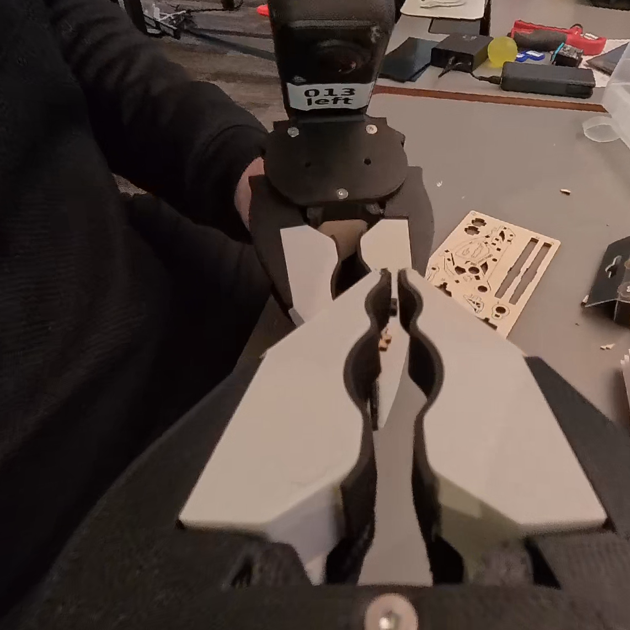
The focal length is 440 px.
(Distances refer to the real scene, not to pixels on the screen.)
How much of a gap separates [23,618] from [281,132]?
10.37 inches

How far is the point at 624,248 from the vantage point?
334 millimetres

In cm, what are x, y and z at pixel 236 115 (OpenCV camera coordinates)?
(-5.1, -14.0, 32.8)

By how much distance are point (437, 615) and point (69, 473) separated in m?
0.249

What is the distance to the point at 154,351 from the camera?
12.06 inches

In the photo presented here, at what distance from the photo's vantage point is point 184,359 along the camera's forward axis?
1.078 feet

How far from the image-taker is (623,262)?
31.8 centimetres

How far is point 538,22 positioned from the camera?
824 mm

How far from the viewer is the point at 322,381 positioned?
0.090m

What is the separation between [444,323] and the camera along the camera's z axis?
101mm

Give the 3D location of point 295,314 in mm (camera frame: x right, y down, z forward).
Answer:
(-7, 0, 207)

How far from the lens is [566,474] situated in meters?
0.064

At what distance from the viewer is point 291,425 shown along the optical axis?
8.0cm

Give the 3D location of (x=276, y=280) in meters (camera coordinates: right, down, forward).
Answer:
(-0.016, -0.016, 0.212)
